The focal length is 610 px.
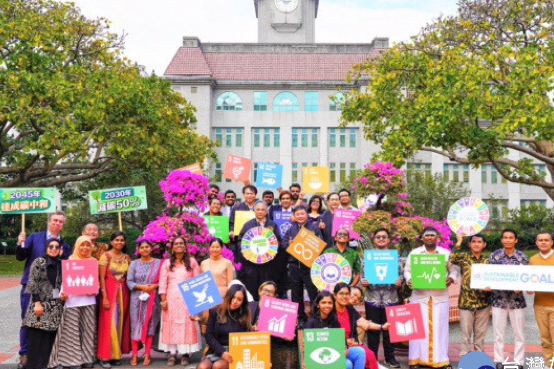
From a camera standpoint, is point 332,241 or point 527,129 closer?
point 332,241

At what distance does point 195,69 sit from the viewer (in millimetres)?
49768

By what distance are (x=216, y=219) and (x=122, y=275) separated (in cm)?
196

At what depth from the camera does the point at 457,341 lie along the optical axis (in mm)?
9391

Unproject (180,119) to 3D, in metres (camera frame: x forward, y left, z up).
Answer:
(25.42, 4.02, 2.71)

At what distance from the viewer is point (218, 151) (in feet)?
167

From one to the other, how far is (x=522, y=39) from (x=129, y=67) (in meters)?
15.3

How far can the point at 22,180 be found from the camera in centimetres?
2333

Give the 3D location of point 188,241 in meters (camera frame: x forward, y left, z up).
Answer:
(8.33, 1.20, -0.77)

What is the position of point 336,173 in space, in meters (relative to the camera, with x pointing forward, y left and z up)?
(50.36, -4.95, 0.95)

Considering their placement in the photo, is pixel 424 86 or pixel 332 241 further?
pixel 424 86

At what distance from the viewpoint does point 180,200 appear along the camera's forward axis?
30.1ft

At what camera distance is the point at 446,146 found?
19.5m

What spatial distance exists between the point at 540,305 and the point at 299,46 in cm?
4745

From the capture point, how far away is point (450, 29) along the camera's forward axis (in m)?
22.0

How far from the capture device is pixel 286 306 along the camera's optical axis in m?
6.62

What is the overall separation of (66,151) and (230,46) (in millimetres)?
33995

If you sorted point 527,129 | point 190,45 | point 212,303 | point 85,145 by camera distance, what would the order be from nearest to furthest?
point 212,303, point 527,129, point 85,145, point 190,45

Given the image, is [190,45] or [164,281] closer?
[164,281]

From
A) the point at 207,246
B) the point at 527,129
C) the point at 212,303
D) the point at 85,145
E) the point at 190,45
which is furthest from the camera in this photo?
the point at 190,45

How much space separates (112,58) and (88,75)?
10.2 ft

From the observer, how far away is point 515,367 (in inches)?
282

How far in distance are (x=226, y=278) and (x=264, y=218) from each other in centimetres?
140
